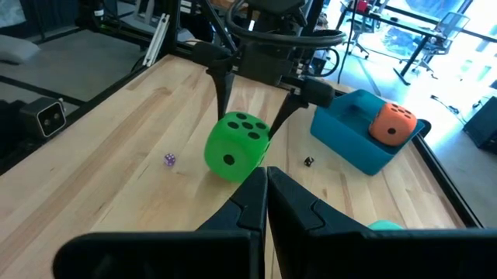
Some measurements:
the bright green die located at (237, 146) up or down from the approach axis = down
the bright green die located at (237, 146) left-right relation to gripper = left
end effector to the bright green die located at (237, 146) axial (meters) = 0.218
